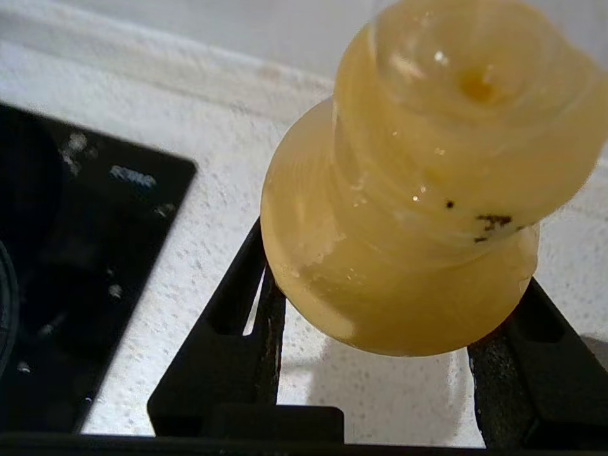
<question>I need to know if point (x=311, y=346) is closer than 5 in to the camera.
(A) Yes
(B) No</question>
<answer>B</answer>
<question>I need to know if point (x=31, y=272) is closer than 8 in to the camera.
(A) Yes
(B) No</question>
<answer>B</answer>
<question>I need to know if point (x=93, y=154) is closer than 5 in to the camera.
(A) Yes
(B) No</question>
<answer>B</answer>
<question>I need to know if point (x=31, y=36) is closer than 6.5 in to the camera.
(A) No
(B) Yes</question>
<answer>A</answer>
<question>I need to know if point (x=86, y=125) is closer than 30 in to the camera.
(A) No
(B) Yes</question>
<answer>B</answer>
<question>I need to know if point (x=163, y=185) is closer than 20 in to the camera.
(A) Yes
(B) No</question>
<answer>A</answer>
